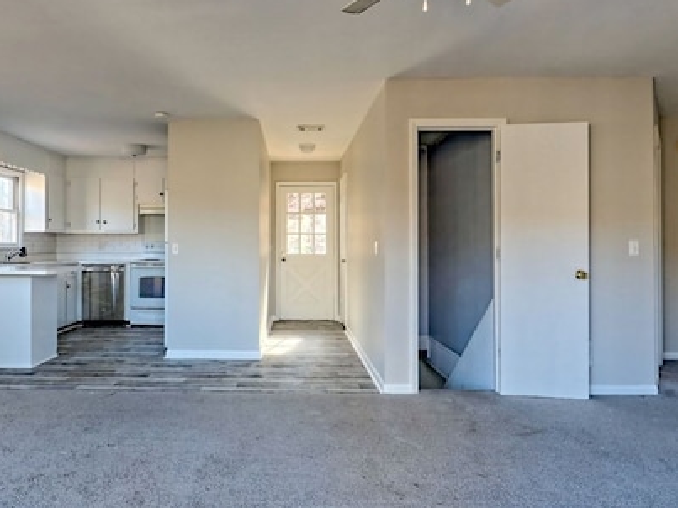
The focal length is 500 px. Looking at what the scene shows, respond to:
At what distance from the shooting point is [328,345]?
563cm

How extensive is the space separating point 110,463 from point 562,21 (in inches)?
135

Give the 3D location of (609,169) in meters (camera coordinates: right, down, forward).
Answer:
(2.00, -0.64, 3.99)

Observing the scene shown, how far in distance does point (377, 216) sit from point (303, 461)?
2.18 m

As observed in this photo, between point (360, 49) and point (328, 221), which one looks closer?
point (360, 49)

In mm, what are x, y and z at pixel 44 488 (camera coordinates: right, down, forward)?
(-1370, 1089, 2227)

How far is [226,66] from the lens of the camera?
3.39 metres

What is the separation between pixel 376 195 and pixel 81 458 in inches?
113

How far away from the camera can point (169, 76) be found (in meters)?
3.55

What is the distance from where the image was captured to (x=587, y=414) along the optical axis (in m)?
3.56

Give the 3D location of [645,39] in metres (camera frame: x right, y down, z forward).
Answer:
(1.85, -1.32, 3.27)

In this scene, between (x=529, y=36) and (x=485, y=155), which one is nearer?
(x=529, y=36)

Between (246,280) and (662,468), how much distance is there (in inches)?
133

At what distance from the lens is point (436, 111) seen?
3.86 m

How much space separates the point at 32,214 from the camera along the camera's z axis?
20.1ft

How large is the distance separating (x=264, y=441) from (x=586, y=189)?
2.88 m

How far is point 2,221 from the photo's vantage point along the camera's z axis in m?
5.71

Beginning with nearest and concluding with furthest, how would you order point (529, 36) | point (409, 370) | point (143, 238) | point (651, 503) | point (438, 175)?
point (651, 503), point (529, 36), point (409, 370), point (438, 175), point (143, 238)

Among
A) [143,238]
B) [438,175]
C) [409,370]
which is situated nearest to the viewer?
[409,370]

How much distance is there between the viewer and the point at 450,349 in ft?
16.9

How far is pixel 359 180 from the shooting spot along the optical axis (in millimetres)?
5424

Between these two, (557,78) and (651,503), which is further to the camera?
(557,78)

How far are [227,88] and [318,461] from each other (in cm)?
280
